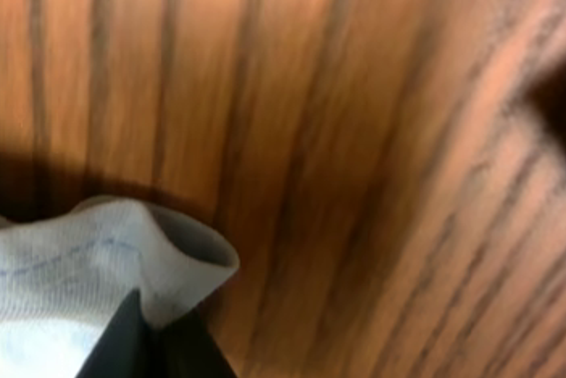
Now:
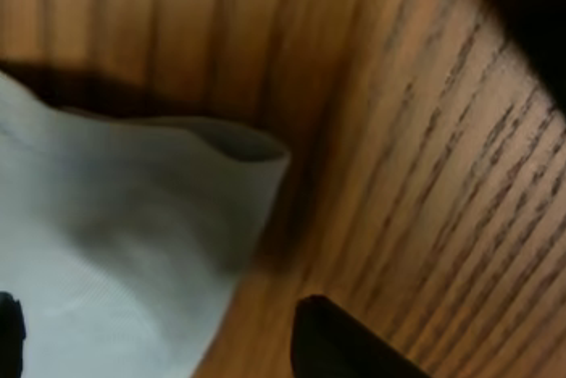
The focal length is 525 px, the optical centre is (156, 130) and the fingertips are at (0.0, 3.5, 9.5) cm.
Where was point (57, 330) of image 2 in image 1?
out of view
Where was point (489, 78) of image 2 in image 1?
[548, 213]
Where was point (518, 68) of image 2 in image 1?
out of view
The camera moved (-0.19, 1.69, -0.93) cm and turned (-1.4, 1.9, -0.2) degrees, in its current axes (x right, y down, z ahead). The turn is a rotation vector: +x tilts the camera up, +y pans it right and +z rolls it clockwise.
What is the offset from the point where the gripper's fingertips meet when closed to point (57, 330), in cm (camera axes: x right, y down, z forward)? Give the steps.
Match in image 1: out of view, so can't triangulate
Estimated depth ~ 13.3 cm
Right of the camera = (x - centre x) * depth / focal length = (57 - 156) * 13.3 / 525 = -2.5 cm
Down from the camera = (y - centre y) * depth / focal length = (330 - 130) * 13.3 / 525 = 5.1 cm
Offset = (right, down, depth) - fingertips = (-2.5, 5.1, 13.3) - (0.0, 3.5, 9.5) = (-2.5, 1.6, 3.8) cm
Between the fingers? no
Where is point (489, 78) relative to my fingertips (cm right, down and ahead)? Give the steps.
Match in image 1: (548, 213)
Lens distortion: small
With the camera's turn undone = (548, 213) rotated by (1.4, -1.9, 0.2) degrees = (520, 199)
Parallax in y = 199 - 78 = 121 px
Pixels from centre = 199 - 130 = 69 px
Depth = (focal length * move down - pixels from centre * move ahead) / parallax = (525 * 1.69 - 69 * (-0.93)) / 121 = (887.25 - (-64.17)) / 121 = 951.42 / 121 = 7.9 cm
Right of the camera = (x - centre x) * depth / focal length = (489 - 156) * 7.9 / 525 = 5.0 cm
Down from the camera = (y - centre y) * depth / focal length = (78 - 130) * 7.9 / 525 = -0.8 cm
Offset = (right, down, depth) - fingertips = (5.0, -0.8, 7.9) - (0.0, 3.5, 9.5) = (5.0, -4.3, -1.6) cm
Between the fingers? no
